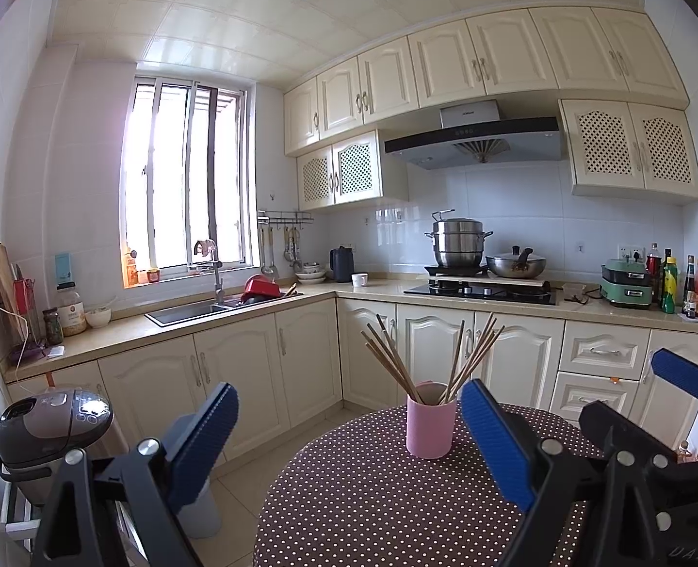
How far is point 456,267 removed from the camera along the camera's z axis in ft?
4.804

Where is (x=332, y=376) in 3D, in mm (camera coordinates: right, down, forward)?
(-96, 554, 1734)

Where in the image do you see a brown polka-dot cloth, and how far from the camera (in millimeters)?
[370, 521], 299 millimeters

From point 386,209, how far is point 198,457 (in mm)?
2134

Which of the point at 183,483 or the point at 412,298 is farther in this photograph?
the point at 412,298

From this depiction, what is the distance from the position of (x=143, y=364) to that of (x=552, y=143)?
1.980m

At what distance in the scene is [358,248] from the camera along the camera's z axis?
7.559ft

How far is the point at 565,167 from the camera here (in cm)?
126.9

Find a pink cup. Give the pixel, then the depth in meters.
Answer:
[430, 426], 0.412 meters

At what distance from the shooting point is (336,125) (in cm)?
173.9

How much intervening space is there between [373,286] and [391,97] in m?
1.137

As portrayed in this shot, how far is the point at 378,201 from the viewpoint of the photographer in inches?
75.89

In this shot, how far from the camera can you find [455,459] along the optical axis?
0.406 m

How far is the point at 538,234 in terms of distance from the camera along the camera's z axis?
144.3cm

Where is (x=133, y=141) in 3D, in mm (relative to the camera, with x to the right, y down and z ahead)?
(-1286, -882, 1305)

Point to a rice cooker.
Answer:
[50,429]

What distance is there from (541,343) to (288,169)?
1.994m

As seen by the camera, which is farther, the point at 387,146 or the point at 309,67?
the point at 309,67

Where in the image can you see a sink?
[190, 312]

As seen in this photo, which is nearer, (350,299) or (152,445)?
(152,445)

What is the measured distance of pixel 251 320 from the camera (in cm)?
129.7
